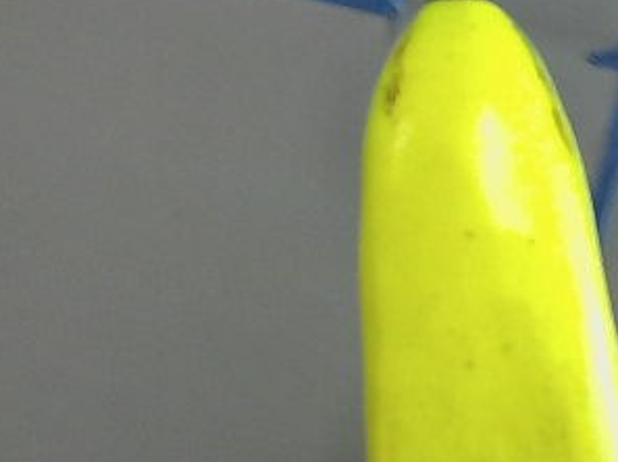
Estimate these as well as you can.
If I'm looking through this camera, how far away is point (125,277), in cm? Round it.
38 centimetres.
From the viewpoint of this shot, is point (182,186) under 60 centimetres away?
Yes.
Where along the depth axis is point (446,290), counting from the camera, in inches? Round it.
5 inches.
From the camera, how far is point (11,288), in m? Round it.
0.39 metres.
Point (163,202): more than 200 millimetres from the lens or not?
Yes.
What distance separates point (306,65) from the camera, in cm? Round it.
36 centimetres.
